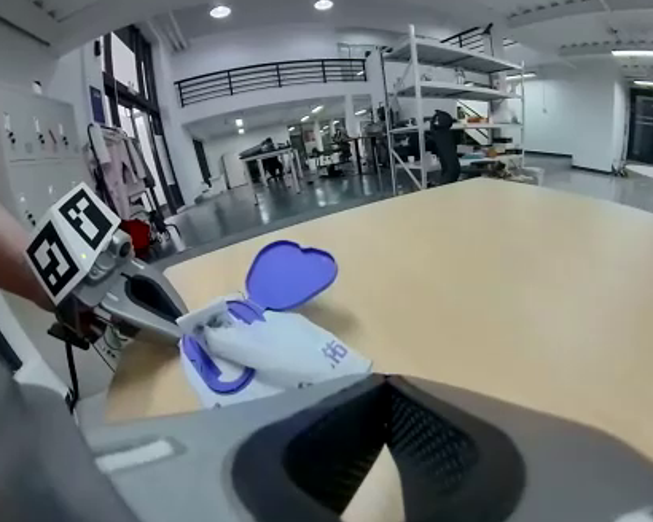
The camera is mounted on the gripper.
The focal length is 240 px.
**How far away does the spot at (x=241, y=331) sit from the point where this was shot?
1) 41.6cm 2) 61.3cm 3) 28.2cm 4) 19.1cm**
4) 19.1cm

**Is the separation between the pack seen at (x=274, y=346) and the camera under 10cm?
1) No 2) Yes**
1) No

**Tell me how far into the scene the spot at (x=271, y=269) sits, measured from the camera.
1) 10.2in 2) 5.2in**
1) 10.2in

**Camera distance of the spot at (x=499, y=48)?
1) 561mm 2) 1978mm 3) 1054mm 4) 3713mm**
2) 1978mm

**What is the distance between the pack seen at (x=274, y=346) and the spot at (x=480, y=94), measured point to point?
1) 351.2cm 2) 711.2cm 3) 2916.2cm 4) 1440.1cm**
1) 351.2cm

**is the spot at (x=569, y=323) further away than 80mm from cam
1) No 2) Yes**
2) Yes

